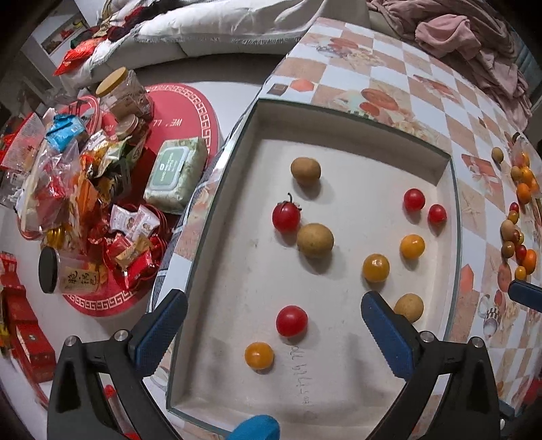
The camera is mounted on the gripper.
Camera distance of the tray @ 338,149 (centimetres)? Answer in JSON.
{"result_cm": 18.8}
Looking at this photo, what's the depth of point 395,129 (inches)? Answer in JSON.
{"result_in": 6.2}
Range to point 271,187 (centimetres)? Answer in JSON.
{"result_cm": 18.1}
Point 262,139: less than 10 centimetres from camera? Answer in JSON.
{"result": false}
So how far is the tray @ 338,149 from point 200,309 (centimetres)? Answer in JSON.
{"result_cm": 19.4}
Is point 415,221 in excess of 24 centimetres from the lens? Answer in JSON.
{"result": false}
